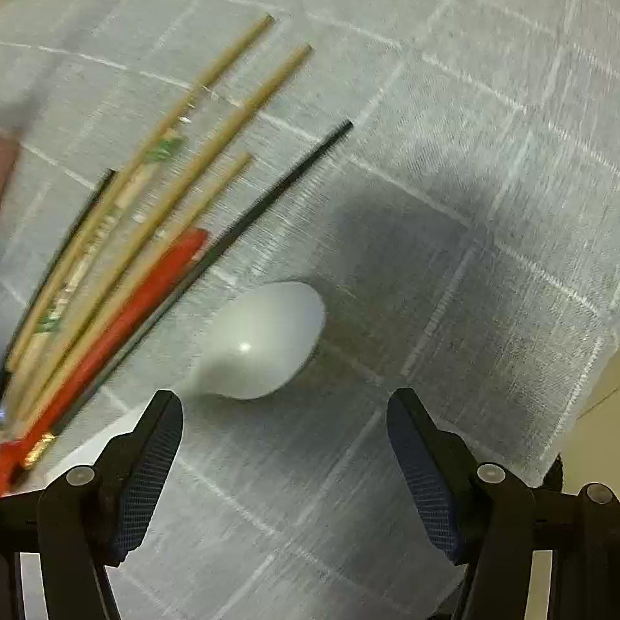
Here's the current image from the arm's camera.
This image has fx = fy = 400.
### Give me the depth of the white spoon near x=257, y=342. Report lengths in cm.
13.8

